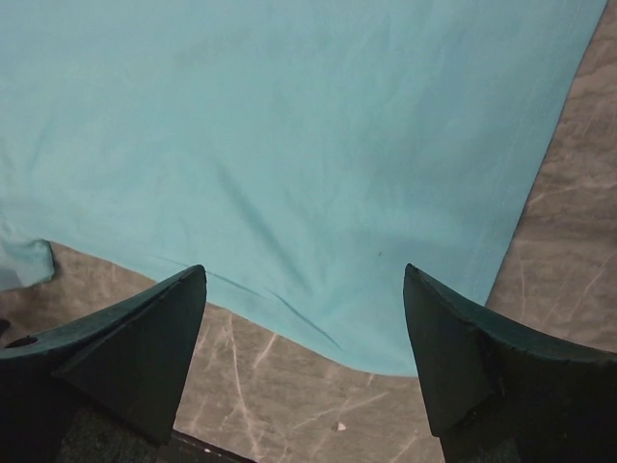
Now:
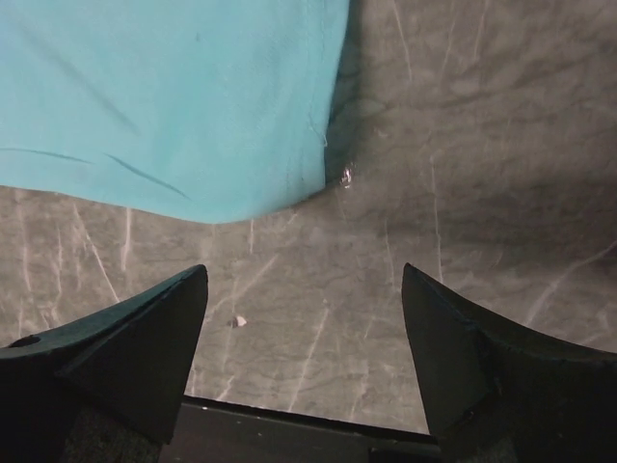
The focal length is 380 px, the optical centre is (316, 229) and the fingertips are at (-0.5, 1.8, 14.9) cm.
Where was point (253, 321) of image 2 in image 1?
[351, 429]
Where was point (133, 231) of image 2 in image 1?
[274, 345]
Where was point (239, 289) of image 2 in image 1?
[348, 406]
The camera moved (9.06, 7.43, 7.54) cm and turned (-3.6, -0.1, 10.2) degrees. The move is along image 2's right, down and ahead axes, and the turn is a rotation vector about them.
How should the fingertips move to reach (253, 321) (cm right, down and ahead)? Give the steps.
Match in image 1: (351, 429)
Lens distortion: small
Corrected for the turn = (351, 429) rotated by (3.6, 0.1, -10.2) degrees = (382, 391)
Parallax in x = 382 - 253 = 129 px
Pixels from centre = 382 - 316 = 66 px
Depth = (focal length * move right - pixels from centre * move ahead) / parallax = (380 * 9.06 - 66 * 7.54) / 129 = (3442.8 - 497.64) / 129 = 2945.16 / 129 = 22.8 cm
Right of the camera = (x - centre x) * depth / focal length = (253 - 316) * 22.8 / 380 = -3.8 cm
Down from the camera = (y - centre y) * depth / focal length = (321 - 229) * 22.8 / 380 = 5.5 cm
Offset = (right, down, depth) - fingertips = (-3.8, 5.5, 22.8) - (-0.5, 1.8, 14.9) = (-3.3, 3.7, 7.9) cm
Would closing now pinch that exact spot? no
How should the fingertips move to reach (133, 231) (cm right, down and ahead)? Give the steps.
Match in image 1: (274, 345)
Lens distortion: small
Corrected for the turn = (274, 345) rotated by (3.6, 0.1, -10.2) degrees = (294, 325)
Parallax in x = 294 - 133 = 161 px
Pixels from centre = 294 - 316 = -22 px
Depth = (focal length * move right - pixels from centre * move ahead) / parallax = (380 * 9.06 - (-22) * 7.54) / 161 = (3442.8 - (-165.88)) / 161 = 3608.68 / 161 = 22.4 cm
Right of the camera = (x - centre x) * depth / focal length = (133 - 316) * 22.4 / 380 = -10.8 cm
Down from the camera = (y - centre y) * depth / focal length = (231 - 229) * 22.4 / 380 = 0.1 cm
Offset = (right, down, depth) - fingertips = (-10.8, 0.1, 22.4) - (-0.5, 1.8, 14.9) = (-10.3, -1.7, 7.5) cm
Would closing now pinch that exact spot? no
